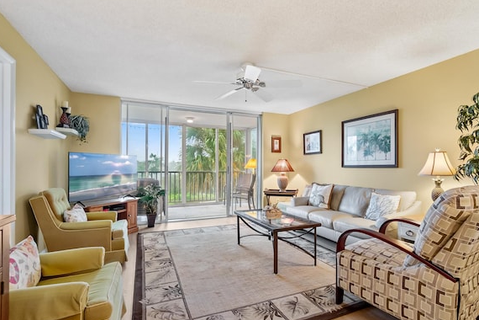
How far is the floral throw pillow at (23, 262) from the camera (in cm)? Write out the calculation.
Opposite edges: (29, 235), (28, 287)
Real size: about 31.5 cm
Apparent size = sqrt((29 - 28)^2 + (287 - 235)^2) = 52 px
Focal length: about 260 px
Distance = focal length * real size / apparent size = 260 * 31.5 / 52 = 157.5 cm
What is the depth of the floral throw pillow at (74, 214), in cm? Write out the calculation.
Opposite edges: (63, 217), (87, 217)
Real size: about 27.9 cm
Apparent size = 87 - 63 = 24 px
Distance = focal length * real size / apparent size = 260 * 27.9 / 24 = 302.2 cm
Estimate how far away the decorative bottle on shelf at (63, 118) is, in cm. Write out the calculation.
Opposite edges: (65, 107), (62, 127)
Real size: about 29.6 cm
Apparent size = sqrt((65 - 62)^2 + (127 - 107)^2) = 20 px
Distance = focal length * real size / apparent size = 260 * 29.6 / 20 = 384.8 cm
